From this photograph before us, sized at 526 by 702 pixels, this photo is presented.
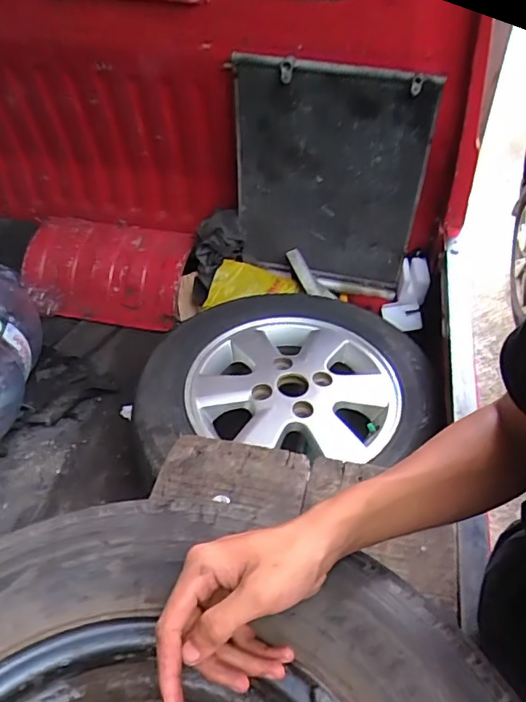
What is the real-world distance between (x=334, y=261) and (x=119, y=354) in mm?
526

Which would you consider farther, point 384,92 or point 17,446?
point 17,446

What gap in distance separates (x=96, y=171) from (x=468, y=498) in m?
1.20

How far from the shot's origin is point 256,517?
441mm

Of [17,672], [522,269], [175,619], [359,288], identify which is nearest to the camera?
[175,619]

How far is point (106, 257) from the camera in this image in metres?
1.35

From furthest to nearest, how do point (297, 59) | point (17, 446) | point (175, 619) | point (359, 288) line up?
point (359, 288) > point (17, 446) > point (297, 59) > point (175, 619)

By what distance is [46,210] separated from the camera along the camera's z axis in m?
1.41

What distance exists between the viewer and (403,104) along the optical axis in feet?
3.15

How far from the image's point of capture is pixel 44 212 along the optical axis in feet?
4.64

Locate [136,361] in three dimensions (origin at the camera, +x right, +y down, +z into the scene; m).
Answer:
(-0.279, 0.023, 1.191)

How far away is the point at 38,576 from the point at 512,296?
6.697 feet

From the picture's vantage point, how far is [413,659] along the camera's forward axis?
1.157 feet

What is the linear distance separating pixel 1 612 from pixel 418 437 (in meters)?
0.66

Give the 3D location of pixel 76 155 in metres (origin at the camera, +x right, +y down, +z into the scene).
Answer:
(-0.442, -0.465, 1.283)

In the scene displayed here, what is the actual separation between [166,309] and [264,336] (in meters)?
0.34

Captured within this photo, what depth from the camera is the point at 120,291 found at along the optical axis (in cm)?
132.9

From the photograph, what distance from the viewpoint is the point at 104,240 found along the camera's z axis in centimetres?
136.8

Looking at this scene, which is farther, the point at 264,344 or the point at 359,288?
the point at 359,288

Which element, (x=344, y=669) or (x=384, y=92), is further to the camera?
(x=384, y=92)

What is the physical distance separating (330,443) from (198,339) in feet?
1.09

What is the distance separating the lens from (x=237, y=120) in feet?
3.64

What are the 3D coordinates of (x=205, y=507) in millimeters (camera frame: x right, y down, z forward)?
(-47, 129, 445)
